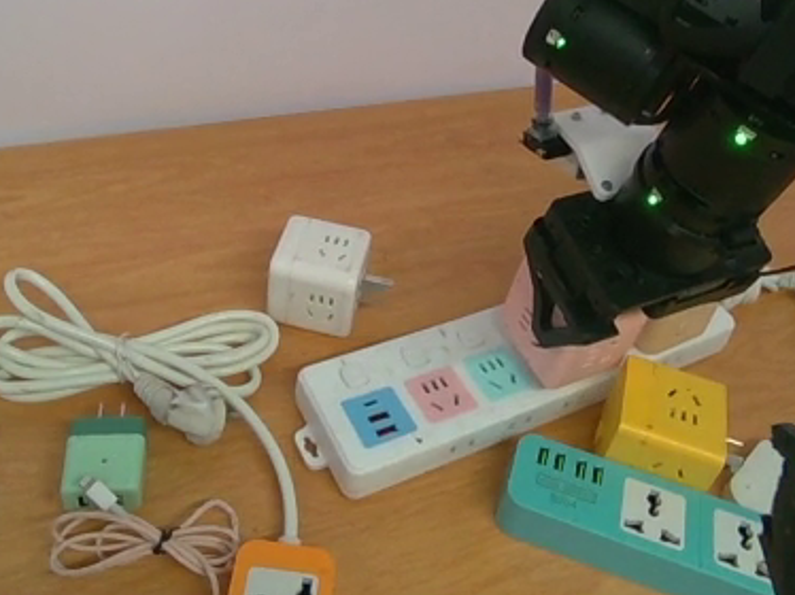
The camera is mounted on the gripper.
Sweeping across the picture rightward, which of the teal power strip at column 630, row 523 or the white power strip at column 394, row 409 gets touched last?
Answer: the teal power strip
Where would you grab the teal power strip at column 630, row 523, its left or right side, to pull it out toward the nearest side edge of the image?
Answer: right
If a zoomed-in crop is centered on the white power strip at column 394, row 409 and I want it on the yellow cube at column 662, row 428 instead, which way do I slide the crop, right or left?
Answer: right
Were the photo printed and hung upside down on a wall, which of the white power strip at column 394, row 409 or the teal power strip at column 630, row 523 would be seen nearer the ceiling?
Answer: the teal power strip
